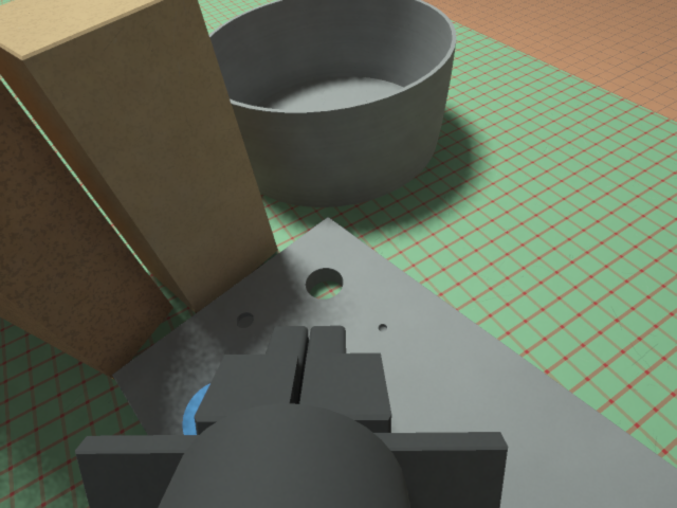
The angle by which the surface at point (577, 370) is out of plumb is 90°.
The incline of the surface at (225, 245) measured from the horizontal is 90°.
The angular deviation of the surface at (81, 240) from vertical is 0°.
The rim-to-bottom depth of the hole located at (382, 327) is 0.3 centimeters.
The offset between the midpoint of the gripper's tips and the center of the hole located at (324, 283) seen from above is 6.1 centimeters.
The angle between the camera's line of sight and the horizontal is 51°.
